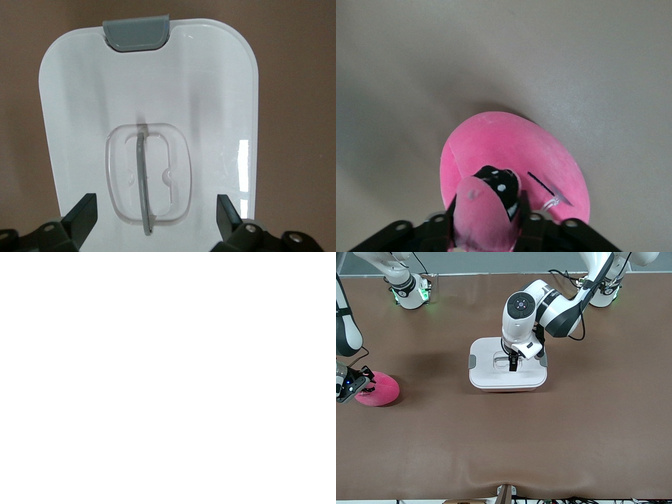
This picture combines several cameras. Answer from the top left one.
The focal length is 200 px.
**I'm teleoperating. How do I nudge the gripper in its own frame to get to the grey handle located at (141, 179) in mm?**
left by 19, then up by 4, then forward by 52

